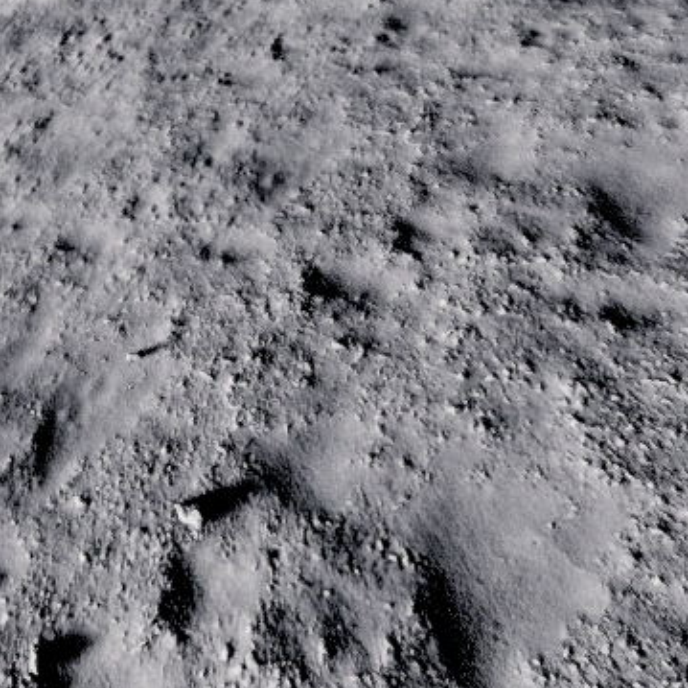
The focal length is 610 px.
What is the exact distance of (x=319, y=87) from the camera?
9419mm

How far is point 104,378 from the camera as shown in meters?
6.18

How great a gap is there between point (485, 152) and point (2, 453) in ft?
19.9

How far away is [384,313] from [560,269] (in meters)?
1.60

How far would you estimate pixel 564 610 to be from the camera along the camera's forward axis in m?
3.70

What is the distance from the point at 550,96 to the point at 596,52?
1.03 metres

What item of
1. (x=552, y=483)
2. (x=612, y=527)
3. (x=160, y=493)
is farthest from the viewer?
(x=160, y=493)

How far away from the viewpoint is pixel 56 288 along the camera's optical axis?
24.9 ft

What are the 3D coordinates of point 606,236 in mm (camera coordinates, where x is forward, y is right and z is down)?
(5827, 2356, -942)

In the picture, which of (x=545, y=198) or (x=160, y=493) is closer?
(x=160, y=493)

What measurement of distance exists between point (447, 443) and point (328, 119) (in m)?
5.59

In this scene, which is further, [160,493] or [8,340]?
[8,340]

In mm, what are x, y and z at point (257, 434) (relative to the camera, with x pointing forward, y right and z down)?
(5192, -755, 792)

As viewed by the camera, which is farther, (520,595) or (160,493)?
(160,493)

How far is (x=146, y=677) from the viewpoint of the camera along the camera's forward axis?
3958 mm

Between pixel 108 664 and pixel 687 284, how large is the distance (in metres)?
5.34

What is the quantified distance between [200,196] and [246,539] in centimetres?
513

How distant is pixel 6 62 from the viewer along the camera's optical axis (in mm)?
14863

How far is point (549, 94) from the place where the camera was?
7.68 meters

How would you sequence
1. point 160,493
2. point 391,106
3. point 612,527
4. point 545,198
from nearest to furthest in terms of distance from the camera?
point 612,527
point 160,493
point 545,198
point 391,106

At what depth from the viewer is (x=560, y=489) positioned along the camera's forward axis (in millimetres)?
4243

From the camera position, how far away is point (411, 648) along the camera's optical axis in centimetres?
372

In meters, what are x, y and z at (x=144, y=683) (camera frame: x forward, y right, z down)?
(3.94, -1.37, 2.32)
